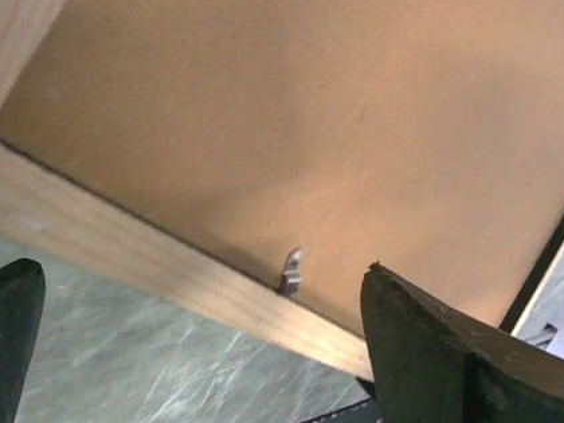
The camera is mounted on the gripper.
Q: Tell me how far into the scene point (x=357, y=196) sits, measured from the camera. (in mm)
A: 287 millimeters
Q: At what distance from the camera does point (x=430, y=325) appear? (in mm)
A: 103 millimeters
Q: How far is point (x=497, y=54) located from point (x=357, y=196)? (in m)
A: 0.109 meters
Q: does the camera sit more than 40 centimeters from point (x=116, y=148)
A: no
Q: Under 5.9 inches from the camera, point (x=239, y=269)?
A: no
